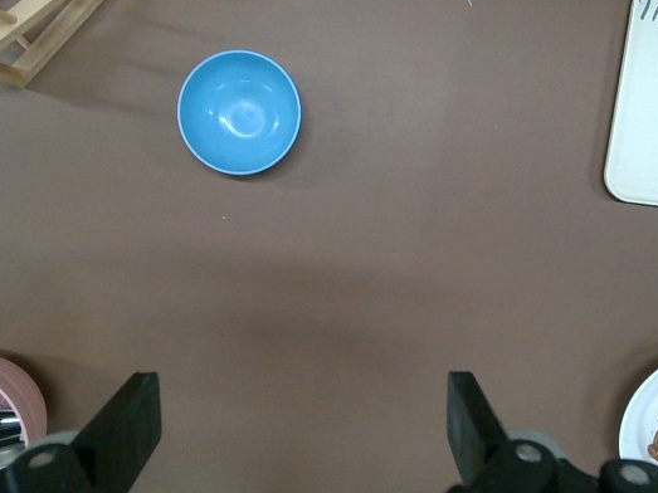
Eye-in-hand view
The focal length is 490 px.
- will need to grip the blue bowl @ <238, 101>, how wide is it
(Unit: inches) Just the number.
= 5.2
